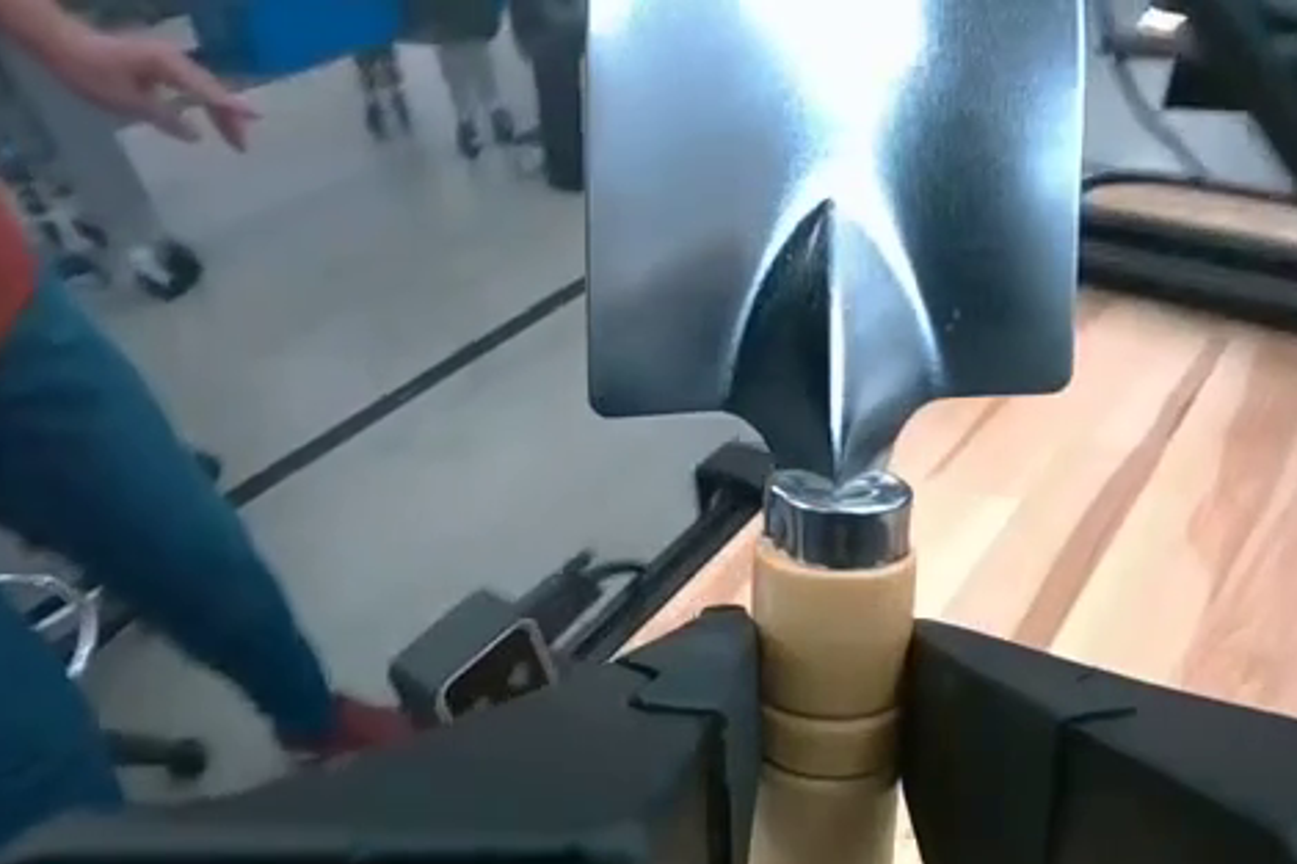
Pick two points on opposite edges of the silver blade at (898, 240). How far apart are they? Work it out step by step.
True span ≈ 5.0 cm
Edges: (589, 240), (1074, 240)
Span in the image = 1074 - 589 = 485 px
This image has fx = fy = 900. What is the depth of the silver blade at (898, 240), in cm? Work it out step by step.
Depth = focal length * true span / span in the image = 900 * 5.0 / 485 = 9.3 cm
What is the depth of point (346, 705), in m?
1.23
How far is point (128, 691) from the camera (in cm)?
141.2
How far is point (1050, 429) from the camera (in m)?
0.45
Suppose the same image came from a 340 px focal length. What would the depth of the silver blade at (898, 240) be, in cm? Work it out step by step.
Depth = focal length * true span / span in the image = 340 * 5.0 / 485 = 3.5 cm
